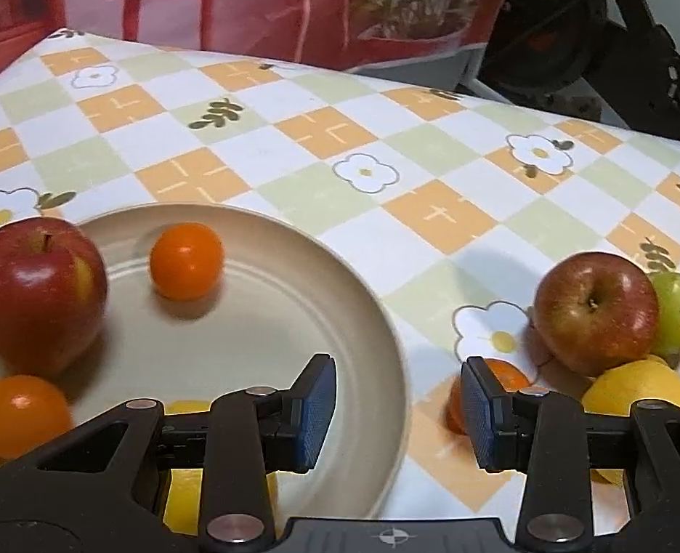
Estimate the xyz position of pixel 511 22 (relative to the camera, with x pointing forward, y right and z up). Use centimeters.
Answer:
(129.0, 44.8, 67.7)

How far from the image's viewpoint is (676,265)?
34.0 cm

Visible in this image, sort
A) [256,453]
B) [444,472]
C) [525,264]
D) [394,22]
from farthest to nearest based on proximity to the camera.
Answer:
[394,22] > [525,264] > [444,472] > [256,453]

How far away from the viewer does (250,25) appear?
82.9 centimetres

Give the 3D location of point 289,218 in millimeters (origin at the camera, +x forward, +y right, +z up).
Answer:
(320, -30, 34)

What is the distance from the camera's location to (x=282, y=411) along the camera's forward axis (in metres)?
0.113

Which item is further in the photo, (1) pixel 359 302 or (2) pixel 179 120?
(2) pixel 179 120

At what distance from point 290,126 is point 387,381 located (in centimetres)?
22.8

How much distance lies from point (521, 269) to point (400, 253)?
0.248ft

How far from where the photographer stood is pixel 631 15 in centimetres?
104.4

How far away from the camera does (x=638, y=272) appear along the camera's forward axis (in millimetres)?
237

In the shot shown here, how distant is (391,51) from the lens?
3.599 feet

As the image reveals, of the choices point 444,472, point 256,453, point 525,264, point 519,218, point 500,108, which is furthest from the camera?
point 500,108

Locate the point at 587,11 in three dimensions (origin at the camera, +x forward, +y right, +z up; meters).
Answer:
(1.117, 0.597, 0.648)

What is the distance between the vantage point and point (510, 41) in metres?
1.320

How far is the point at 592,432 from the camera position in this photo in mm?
97

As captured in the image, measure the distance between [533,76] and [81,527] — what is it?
1.490 m

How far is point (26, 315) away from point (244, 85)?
29.6 cm

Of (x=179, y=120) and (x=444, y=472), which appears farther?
(x=179, y=120)

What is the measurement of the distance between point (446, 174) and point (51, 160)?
0.276 meters

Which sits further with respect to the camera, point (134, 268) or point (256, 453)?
point (134, 268)

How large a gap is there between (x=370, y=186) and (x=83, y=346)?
0.212 meters

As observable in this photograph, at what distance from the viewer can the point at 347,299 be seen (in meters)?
0.259
